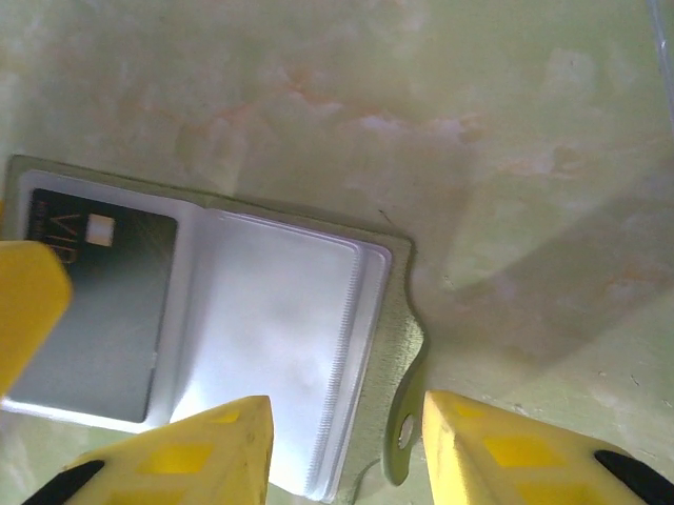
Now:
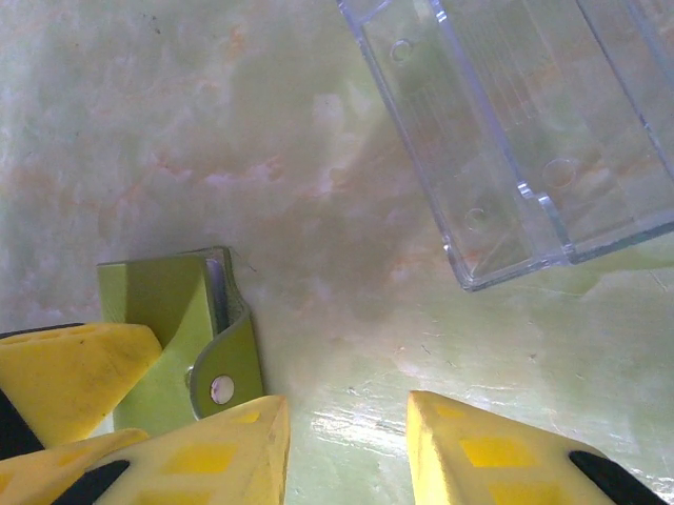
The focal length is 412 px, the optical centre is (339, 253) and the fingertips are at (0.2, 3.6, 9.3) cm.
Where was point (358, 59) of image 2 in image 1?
[634, 16]
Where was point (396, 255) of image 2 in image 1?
[624, 267]
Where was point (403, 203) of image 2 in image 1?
[652, 210]
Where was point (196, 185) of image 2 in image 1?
[344, 125]
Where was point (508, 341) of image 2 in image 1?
out of view
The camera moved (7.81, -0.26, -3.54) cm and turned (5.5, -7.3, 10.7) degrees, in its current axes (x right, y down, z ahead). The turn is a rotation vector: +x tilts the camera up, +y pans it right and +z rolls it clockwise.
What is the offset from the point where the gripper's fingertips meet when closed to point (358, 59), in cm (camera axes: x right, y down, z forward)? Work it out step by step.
In image 1: (634, 16)
Lens distortion: small
Corrected for the turn = (634, 16) rotated by (-5.5, 7.3, -10.7) degrees = (651, -10)
Disparity in x = 651 - 358 = 293 px
Pixels from centre = 651 - 339 = 312 px
Depth = (focal length × move right - pixels from centre × move ahead) / disparity = (412 × 7.81 - 312 × (-3.54)) / 293 = (3217.72 - (-1104.48)) / 293 = 4322.2 / 293 = 14.8 cm
Right of the camera = (x - centre x) × depth / focal length = (358 - 339) × 14.8 / 412 = 0.7 cm
Down from the camera = (y - centre y) × depth / focal length = (59 - 253) × 14.8 / 412 = -7.0 cm
From the fingertips = (right, down, depth) - fingertips = (0.7, -7.0, 14.8) - (0.2, 3.6, 9.3) = (0.5, -10.6, 5.5) cm
Would the fingertips close on that exact spot? no
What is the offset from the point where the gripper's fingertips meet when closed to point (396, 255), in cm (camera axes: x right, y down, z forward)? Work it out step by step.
In image 1: (624, 267)
Lens distortion: small
Corrected for the turn = (624, 267) rotated by (-5.5, 7.3, -10.7) degrees = (711, 246)
Disparity in x = 711 - 396 = 315 px
Pixels from centre = 711 - 339 = 372 px
Depth = (focal length × move right - pixels from centre × move ahead) / disparity = (412 × 7.81 - 372 × (-3.54)) / 315 = (3217.72 - (-1316.88)) / 315 = 4534.6 / 315 = 14.4 cm
Right of the camera = (x - centre x) × depth / focal length = (396 - 339) × 14.4 / 412 = 2.0 cm
Down from the camera = (y - centre y) × depth / focal length = (255 - 253) × 14.4 / 412 = 0.1 cm
From the fingertips = (right, down, depth) - fingertips = (2.0, 0.1, 14.4) - (0.2, 3.6, 9.3) = (1.8, -3.5, 5.1) cm
Would the fingertips close on that exact spot? no
